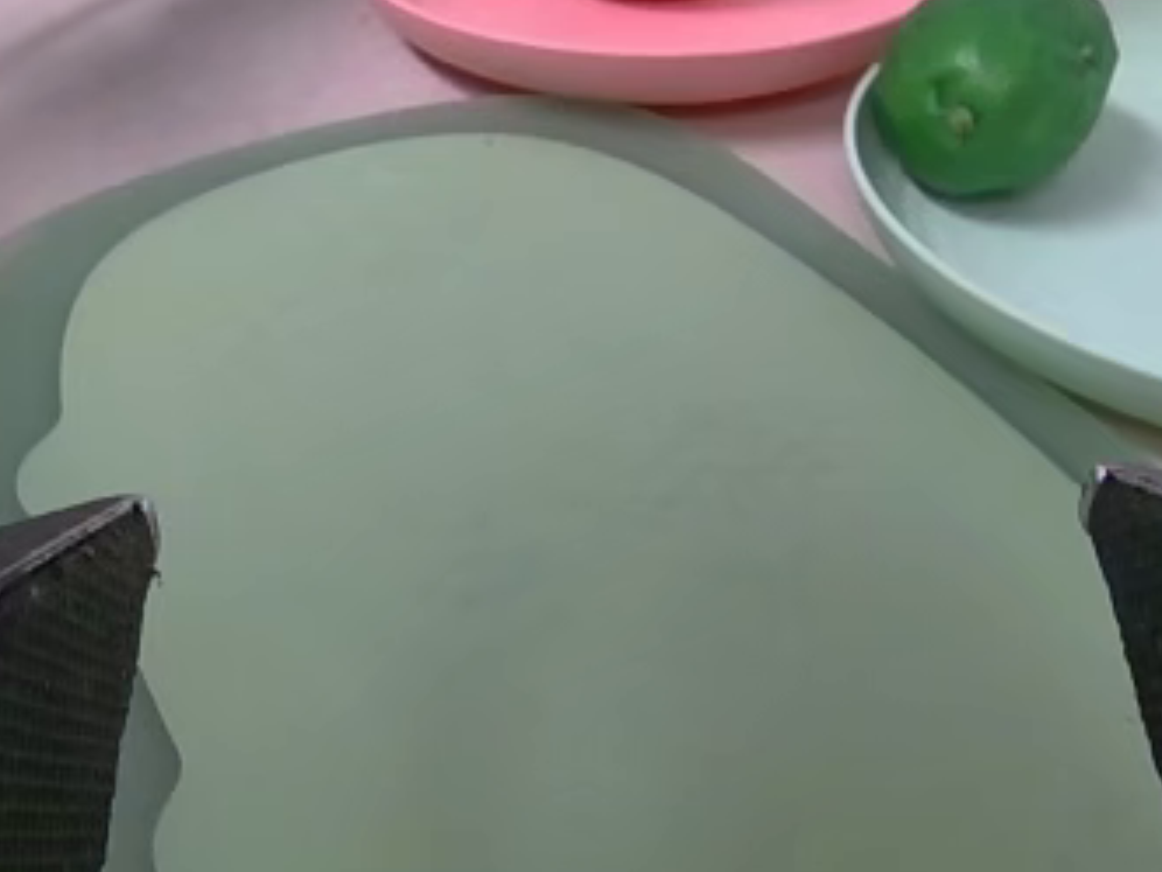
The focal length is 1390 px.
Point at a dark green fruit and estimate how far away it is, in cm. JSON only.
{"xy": [985, 103], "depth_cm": 32.3}
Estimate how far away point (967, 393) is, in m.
0.288
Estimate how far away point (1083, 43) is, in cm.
32.4
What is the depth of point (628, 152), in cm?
36.8
